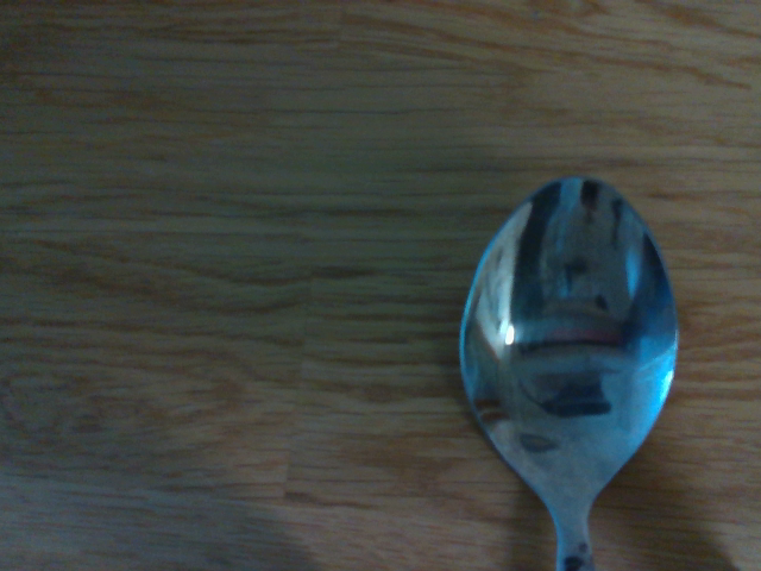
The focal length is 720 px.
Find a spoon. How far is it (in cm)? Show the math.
Position in the image: (568, 336)
Edge pixels: (462, 326), (660, 410)
Span in pixels = √((660 − 462)² + (410 − 326)²) = 215 px
True span ≈ 4.5 cm
Depth = focal length × true span ÷ span in pixels = 720 × 4.5 ÷ 215 = 15.1 cm
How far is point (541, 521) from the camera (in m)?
0.17
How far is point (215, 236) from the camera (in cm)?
17.9
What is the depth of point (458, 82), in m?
0.18
